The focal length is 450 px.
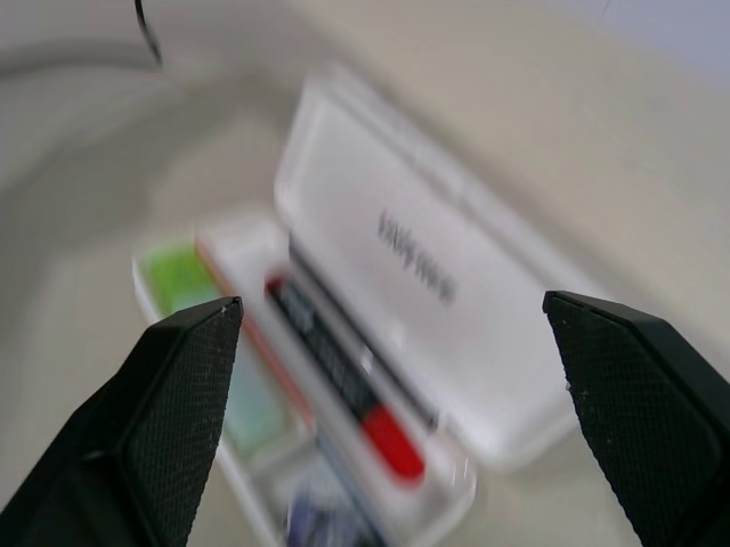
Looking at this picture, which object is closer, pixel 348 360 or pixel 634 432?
pixel 634 432

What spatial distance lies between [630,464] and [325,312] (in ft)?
0.576

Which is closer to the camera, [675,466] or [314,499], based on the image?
[675,466]

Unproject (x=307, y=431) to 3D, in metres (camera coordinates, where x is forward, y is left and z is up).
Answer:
(0.201, 0.023, -0.071)

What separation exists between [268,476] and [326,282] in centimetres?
9.9

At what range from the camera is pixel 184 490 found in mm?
69

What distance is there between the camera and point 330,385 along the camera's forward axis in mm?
215

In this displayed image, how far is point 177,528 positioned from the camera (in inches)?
2.64

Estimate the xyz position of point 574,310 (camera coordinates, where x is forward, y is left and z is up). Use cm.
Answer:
(9.1, -4.4, -0.7)

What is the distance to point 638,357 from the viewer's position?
2.74 inches

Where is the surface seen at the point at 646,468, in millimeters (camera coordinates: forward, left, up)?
(67, -43, -29)

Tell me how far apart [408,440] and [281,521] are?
0.063 m

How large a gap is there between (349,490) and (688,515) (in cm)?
14.9

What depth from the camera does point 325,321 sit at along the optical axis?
0.233m

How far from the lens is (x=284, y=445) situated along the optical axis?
7.74 inches

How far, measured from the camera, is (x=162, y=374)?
66mm

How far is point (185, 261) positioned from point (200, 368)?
0.197 meters

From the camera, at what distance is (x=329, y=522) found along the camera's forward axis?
0.589 ft

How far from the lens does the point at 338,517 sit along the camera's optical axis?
0.181 m

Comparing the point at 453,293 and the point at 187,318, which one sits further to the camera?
the point at 453,293
